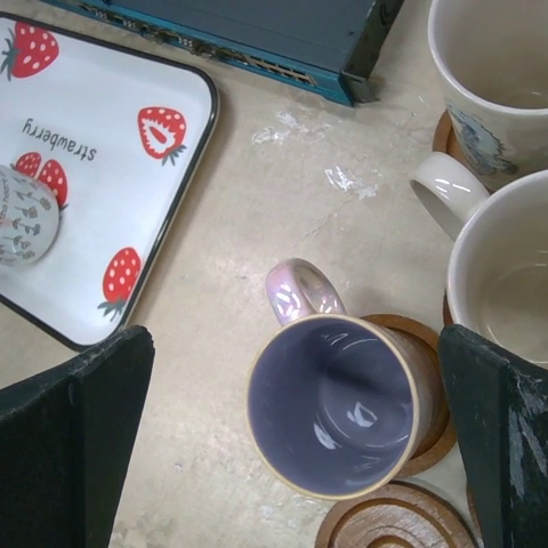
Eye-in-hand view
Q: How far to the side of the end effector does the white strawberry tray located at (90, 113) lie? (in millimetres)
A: 202mm left or so.
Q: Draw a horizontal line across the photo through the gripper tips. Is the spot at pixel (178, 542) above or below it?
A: The spot at pixel (178, 542) appears below the gripper tips in the photo.
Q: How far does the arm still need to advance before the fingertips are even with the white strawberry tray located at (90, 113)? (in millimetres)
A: Close to 345mm.
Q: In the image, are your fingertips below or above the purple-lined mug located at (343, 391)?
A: The fingertips appear above the purple-lined mug located at (343, 391) in the image.
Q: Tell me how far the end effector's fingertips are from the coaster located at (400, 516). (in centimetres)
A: Estimated at 23.2cm.
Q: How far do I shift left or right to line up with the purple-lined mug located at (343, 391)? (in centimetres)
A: Best guess: 3.1cm right.
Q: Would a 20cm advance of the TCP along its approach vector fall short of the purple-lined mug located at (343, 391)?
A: no
